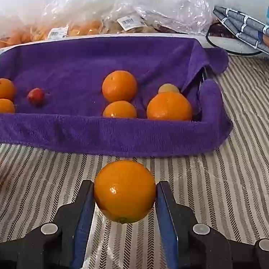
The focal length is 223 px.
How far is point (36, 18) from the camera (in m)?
0.485
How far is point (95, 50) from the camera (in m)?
0.350
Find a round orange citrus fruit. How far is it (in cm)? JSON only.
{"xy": [125, 191], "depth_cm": 10.6}
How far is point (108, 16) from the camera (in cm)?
40.1
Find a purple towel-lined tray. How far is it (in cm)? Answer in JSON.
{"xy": [85, 134], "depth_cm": 19.8}
